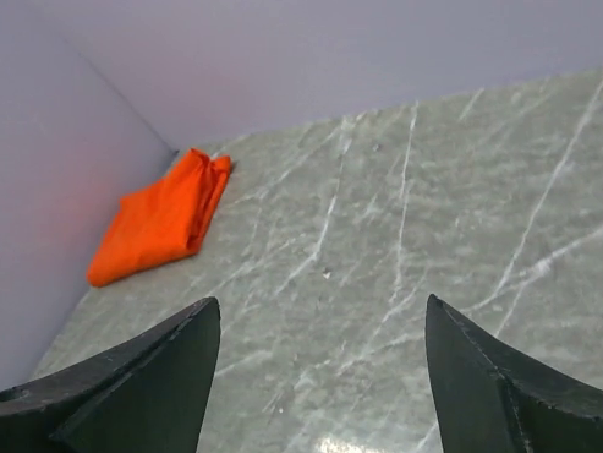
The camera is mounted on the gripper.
Camera distance of point (251, 234)? Reply in plain English.
68.6 cm, roughly.

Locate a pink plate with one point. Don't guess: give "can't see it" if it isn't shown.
can't see it

What's the depth to the orange t-shirt? Reply in plain English. Don't guess: give "can't see it" if it isn't shown.
Roughly 78.0 cm.

i need the depth for point (82, 246)
Reply in plain English.
Point (82, 246) sits about 90.0 cm away.

